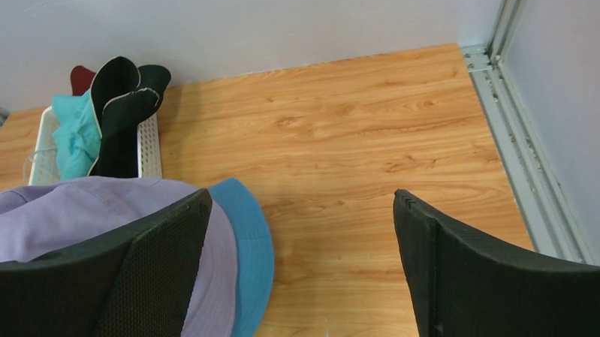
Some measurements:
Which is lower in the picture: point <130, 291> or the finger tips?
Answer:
Point <130, 291>.
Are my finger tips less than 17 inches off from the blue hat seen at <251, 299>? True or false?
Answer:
True.
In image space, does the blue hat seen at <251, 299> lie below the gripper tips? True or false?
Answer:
True.
